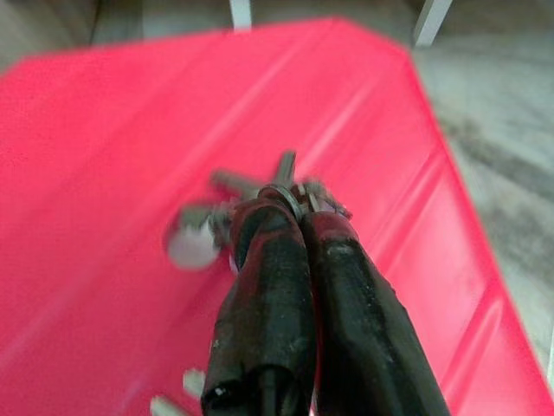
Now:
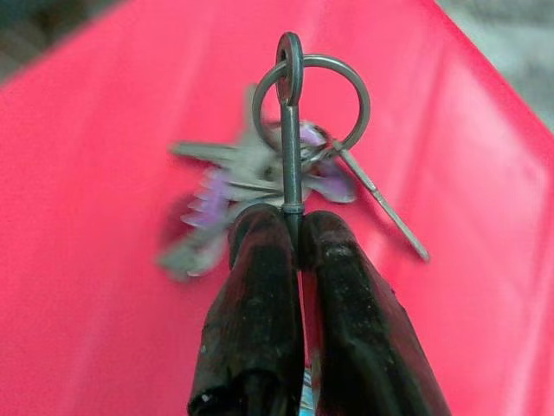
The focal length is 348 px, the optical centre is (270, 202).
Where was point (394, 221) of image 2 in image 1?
hidden
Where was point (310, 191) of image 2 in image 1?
hidden
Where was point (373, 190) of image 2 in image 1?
hidden
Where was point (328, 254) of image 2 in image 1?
on the gripper
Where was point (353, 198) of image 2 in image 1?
hidden
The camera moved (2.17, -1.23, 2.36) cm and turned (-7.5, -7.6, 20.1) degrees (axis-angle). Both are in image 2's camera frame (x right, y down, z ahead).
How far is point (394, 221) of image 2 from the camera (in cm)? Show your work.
Match in image 1: hidden, so can't triangulate
Depth by eye ≈ 14.5 cm
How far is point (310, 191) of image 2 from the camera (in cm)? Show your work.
Match in image 1: hidden, so can't triangulate
Depth by eye ≈ 14.0 cm
